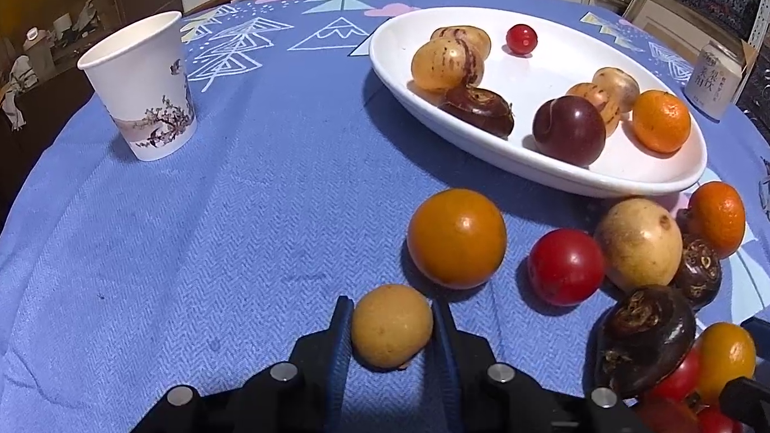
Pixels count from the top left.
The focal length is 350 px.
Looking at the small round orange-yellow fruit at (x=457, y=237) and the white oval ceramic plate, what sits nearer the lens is the small round orange-yellow fruit.
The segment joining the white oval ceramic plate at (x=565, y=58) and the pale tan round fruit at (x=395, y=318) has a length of 30.2 centimetres.
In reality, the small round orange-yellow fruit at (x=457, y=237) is 3.6 centimetres wide.
